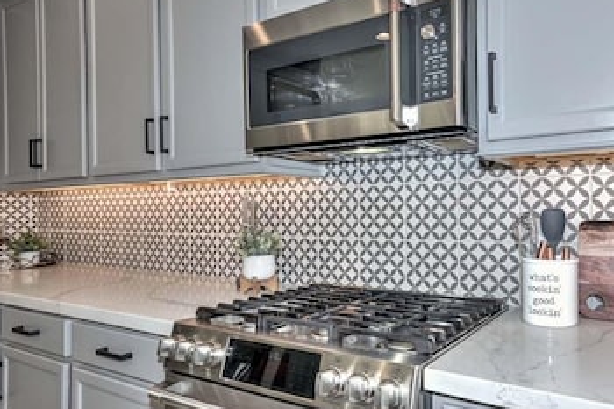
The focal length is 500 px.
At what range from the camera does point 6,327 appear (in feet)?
7.18

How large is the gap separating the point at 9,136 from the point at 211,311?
6.73 ft

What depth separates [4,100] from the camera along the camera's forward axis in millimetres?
2956

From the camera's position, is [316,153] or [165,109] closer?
[316,153]

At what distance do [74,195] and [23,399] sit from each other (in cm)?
127

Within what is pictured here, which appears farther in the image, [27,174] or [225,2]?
[27,174]

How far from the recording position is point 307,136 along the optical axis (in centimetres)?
146

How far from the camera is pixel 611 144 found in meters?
0.98

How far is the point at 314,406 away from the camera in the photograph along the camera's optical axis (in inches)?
42.1

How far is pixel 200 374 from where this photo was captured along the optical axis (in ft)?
4.36

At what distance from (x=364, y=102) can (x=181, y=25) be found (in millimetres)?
943

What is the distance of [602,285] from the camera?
1.20 metres

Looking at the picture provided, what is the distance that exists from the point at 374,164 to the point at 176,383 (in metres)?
0.92

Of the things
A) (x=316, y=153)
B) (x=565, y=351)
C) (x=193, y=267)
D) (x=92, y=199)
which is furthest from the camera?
(x=92, y=199)

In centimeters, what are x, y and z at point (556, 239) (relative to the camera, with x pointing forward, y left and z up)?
(122, -67, -9)

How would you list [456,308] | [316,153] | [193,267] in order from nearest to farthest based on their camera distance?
[456,308] → [316,153] → [193,267]

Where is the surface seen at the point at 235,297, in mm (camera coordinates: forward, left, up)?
(1833, 235, -332)

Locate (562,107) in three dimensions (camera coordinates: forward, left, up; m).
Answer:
(1.04, -0.58, 0.22)

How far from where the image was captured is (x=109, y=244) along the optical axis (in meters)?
2.83

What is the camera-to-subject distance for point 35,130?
273cm

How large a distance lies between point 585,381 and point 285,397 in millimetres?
635

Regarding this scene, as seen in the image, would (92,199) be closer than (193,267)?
No

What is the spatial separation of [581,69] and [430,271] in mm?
786
